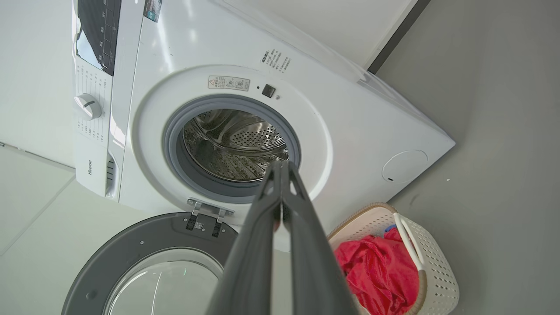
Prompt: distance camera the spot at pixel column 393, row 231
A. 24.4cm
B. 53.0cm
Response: B

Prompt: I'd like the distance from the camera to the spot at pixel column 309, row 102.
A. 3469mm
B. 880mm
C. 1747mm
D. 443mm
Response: D

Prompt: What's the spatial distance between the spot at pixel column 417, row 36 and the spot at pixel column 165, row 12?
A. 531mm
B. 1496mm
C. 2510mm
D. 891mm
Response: D

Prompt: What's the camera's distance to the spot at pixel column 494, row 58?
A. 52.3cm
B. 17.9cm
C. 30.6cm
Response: A

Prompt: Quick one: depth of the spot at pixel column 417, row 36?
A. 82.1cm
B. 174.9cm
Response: A

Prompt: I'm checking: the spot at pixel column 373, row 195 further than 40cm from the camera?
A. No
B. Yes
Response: B

